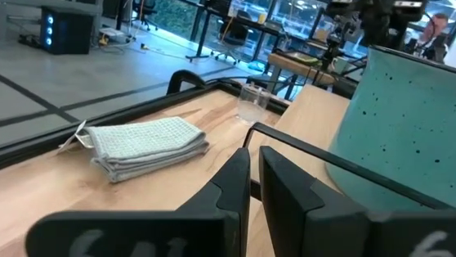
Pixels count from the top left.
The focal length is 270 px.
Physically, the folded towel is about 181 mm in length.
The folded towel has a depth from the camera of 388 mm.
